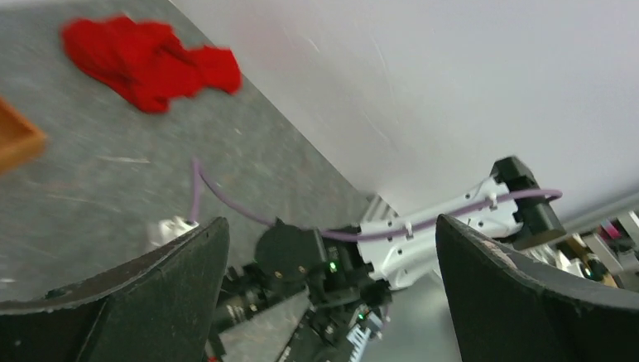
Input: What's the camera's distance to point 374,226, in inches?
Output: approx. 16.3 in
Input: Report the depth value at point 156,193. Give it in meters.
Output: approx. 0.582 m
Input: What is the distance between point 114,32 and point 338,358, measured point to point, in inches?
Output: approx. 25.7 in
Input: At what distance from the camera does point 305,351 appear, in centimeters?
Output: approx. 58.8 cm
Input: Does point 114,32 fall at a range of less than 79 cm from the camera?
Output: yes
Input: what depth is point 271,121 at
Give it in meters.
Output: approx. 0.829 m
